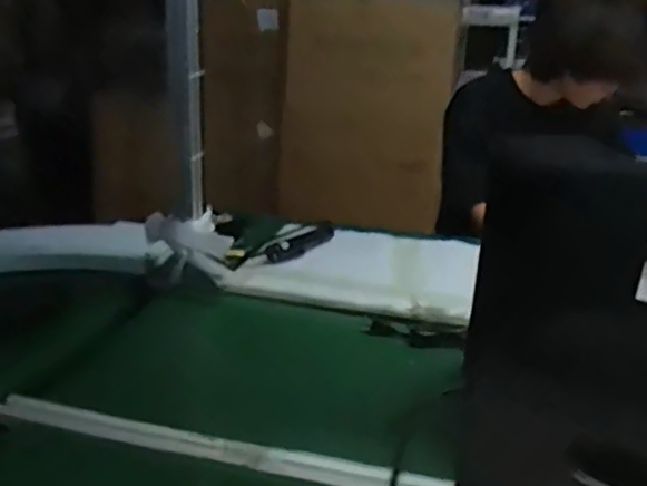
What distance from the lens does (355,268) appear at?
1.36 meters

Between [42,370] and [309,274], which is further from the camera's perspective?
[309,274]

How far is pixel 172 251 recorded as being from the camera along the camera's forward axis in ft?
4.39

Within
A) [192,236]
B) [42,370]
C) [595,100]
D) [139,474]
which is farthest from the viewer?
[595,100]

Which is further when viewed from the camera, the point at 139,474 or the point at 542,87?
the point at 542,87

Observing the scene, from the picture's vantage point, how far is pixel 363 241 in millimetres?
1482

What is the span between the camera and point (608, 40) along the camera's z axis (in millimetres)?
1505

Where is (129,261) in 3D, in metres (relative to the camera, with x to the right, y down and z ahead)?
(-0.401, 0.038, 1.400)

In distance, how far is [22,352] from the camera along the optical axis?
99.7 centimetres

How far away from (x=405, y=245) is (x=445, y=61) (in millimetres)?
1194

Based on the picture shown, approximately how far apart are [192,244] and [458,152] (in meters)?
0.75

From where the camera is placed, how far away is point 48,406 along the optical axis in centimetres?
90.6

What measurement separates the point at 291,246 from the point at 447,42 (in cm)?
136.0

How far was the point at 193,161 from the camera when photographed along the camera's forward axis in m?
1.17

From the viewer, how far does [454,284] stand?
1320mm

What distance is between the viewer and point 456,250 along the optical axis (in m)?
1.45

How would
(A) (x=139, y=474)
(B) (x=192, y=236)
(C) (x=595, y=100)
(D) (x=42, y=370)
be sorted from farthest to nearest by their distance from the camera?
1. (C) (x=595, y=100)
2. (B) (x=192, y=236)
3. (D) (x=42, y=370)
4. (A) (x=139, y=474)

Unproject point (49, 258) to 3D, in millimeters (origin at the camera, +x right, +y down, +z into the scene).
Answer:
(-572, 31, 1408)

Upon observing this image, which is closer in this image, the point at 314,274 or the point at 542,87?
the point at 314,274

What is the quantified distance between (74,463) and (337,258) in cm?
70.8

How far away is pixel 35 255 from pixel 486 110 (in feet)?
3.53

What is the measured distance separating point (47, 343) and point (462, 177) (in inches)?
43.13

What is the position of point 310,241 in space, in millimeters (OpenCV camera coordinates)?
(-28, -4, 1434)
